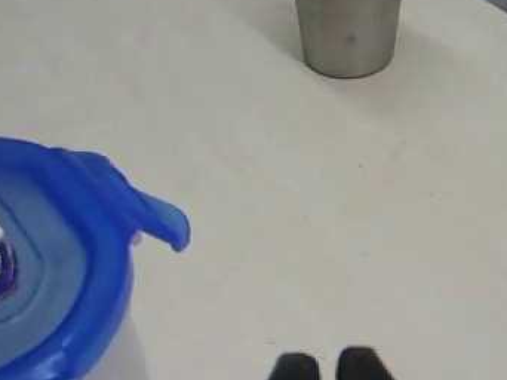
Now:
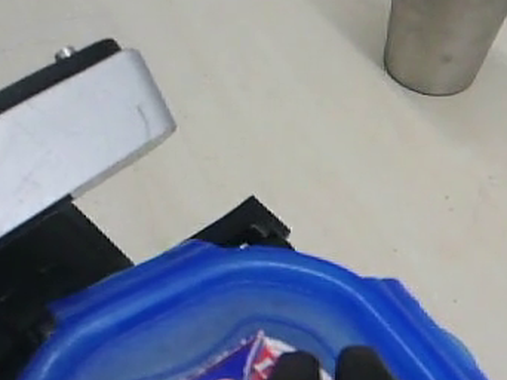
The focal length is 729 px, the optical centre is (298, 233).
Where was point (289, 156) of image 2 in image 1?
[208, 149]
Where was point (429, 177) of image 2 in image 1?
[342, 150]
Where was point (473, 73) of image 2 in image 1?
[386, 52]
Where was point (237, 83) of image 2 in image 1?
[163, 94]
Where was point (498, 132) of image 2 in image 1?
[414, 102]
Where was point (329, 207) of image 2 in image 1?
[244, 188]
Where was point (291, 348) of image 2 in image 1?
out of view
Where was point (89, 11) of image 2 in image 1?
[31, 53]
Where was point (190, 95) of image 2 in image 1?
[118, 110]
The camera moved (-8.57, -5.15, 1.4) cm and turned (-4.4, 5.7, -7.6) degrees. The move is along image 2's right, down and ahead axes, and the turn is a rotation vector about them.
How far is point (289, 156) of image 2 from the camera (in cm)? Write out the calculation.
In image 1: (208, 149)
Lens distortion: small
With the camera's turn undone = (208, 149) rotated by (4.4, -5.7, 7.6) degrees = (148, 73)
Disparity in x = 148 - 289 = -141 px
Pixels from centre = 148 - 298 = -150 px
Depth = (focal length × move right - pixels from centre × move ahead) / disparity = (729 × (-8.57) - (-150) × 1.4) / (-141) = (-6247.53 - (-210)) / (-141) = -6037.53 / (-141) = 42.8 cm
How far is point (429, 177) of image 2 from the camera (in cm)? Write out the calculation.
In image 1: (342, 150)
Lens distortion: small
With the camera's turn undone = (342, 150) rotated by (4.4, -5.7, 7.6) degrees = (284, 95)
Disparity in x = 284 - 429 = -145 px
Pixels from centre = 284 - 298 = -14 px
Depth = (focal length × move right - pixels from centre × move ahead) / disparity = (729 × (-8.57) - (-14) × 1.4) / (-145) = (-6247.53 - (-19.6)) / (-145) = -6227.93 / (-145) = 43.0 cm
